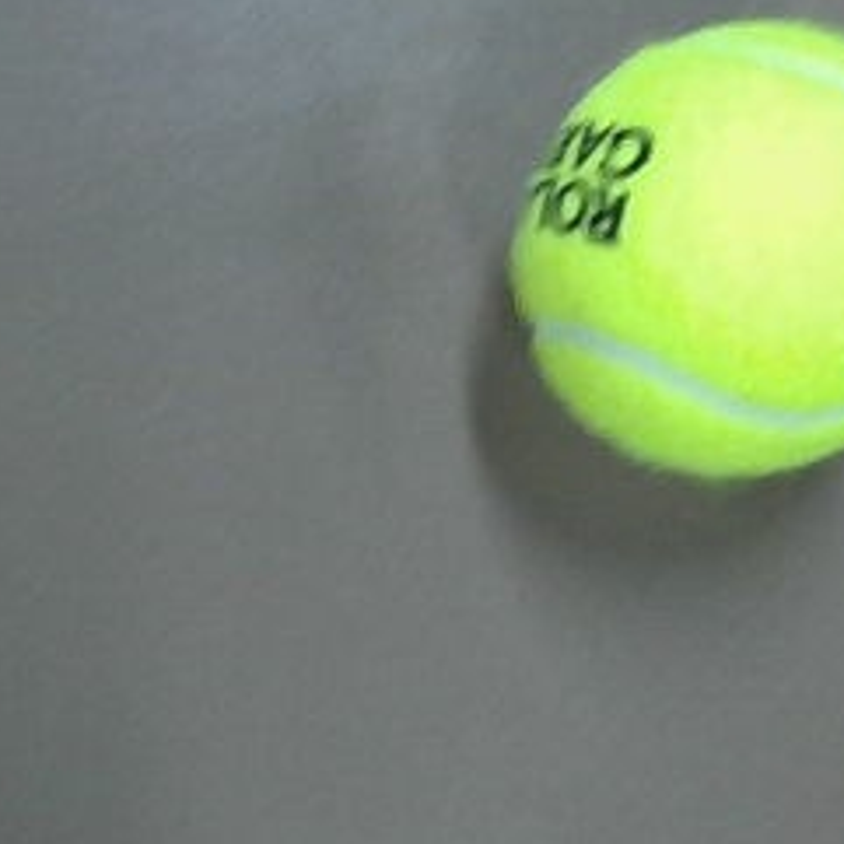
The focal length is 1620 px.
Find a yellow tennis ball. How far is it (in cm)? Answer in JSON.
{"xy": [751, 222], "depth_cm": 23.6}
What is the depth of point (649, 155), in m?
0.245
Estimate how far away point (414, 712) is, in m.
0.272
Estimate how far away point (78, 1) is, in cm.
28.7
